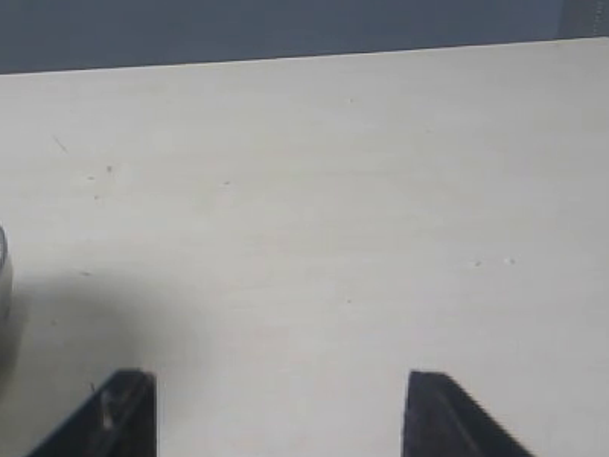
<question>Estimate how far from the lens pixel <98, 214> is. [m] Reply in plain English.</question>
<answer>0.473 m.</answer>
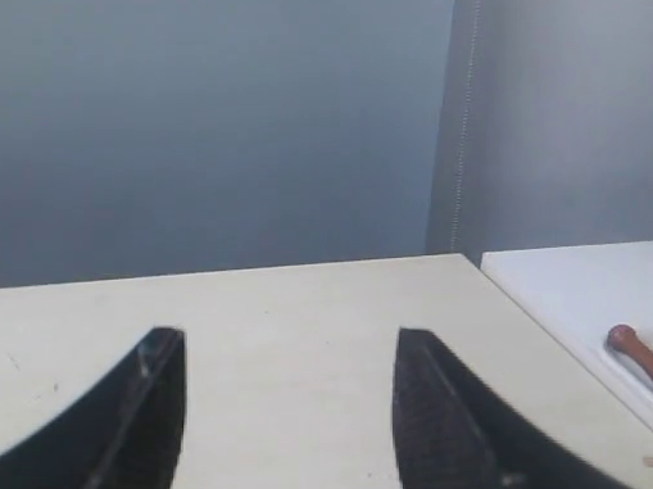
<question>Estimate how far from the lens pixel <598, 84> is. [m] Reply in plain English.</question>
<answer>1.033 m.</answer>
